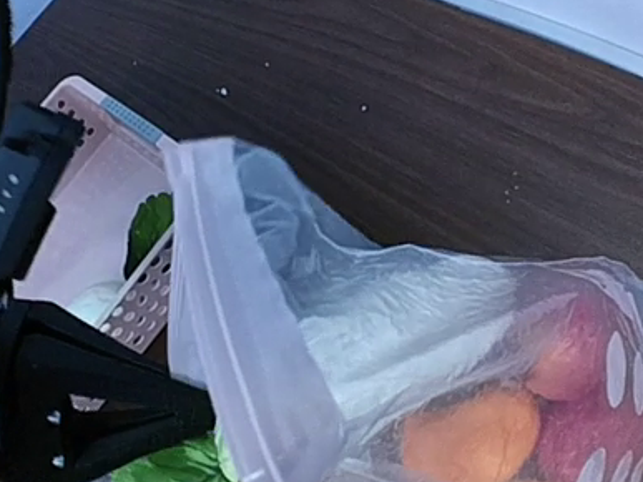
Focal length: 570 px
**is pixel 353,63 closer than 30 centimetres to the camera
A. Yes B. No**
B. No

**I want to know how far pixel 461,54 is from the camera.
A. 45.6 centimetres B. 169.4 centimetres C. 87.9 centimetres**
A. 45.6 centimetres

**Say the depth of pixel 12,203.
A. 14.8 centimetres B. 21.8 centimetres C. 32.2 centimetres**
A. 14.8 centimetres

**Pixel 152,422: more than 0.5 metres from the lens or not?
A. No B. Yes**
A. No

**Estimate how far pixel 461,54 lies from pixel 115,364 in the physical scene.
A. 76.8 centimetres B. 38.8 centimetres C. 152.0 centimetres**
B. 38.8 centimetres

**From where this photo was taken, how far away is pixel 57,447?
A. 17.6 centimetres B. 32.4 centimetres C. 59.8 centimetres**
A. 17.6 centimetres

